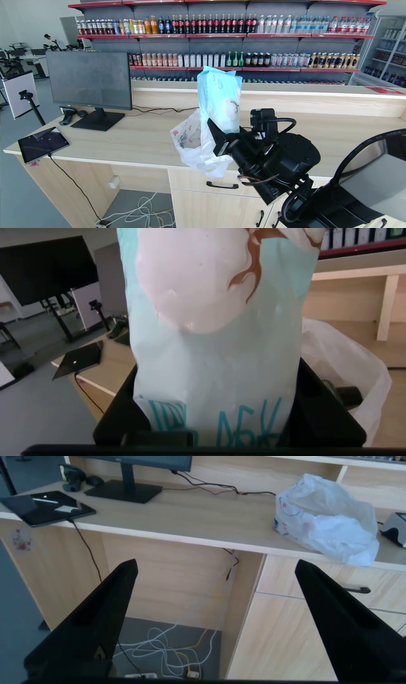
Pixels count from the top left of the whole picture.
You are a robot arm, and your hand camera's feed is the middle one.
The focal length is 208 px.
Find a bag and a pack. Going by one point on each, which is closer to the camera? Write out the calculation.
Bag: pixel (346, 364), depth ≈ 34.7 cm
Pack: pixel (215, 336), depth ≈ 6.1 cm
Depths: 6.1 < 34.7
Answer: pack
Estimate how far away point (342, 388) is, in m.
0.34
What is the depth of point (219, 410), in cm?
6.8
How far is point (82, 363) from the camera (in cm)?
73.4
